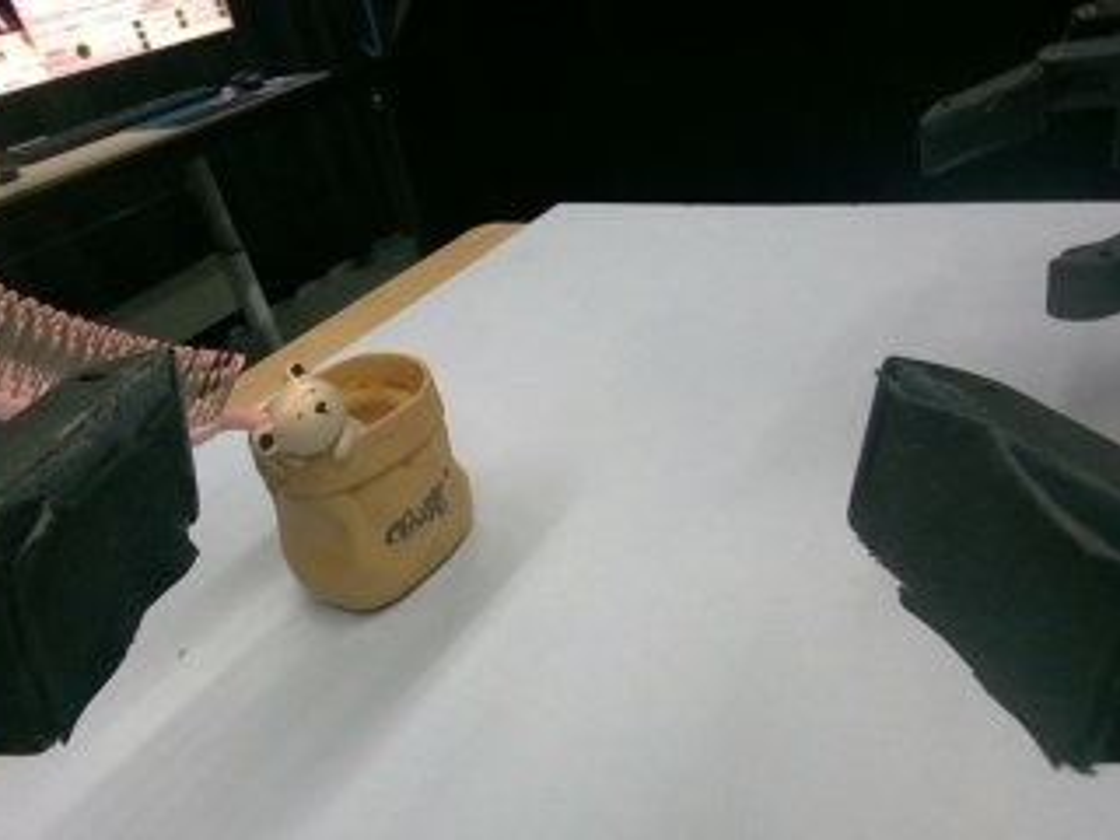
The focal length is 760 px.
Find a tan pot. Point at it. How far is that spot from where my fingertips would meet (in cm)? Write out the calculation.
Where the fingertips would meet: at (502, 387), depth: about 10.8 cm
Tan pot: at (372, 509), depth: about 28.8 cm
Ahead = object depth - fingertip depth = 28.8 - 10.8 = 18.0 cm
Right of the fingertips: about -4.1 cm
Down from the fingertips: about 3.8 cm
Straight-line distance = sqrt(ahead^2 + right^2 + down^2) = sqrt(18.0^2 + (-4.1)^2 + 3.8^2) = 18.8 cm
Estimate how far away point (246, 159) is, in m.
2.237
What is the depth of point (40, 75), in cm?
148.3
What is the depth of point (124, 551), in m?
0.081
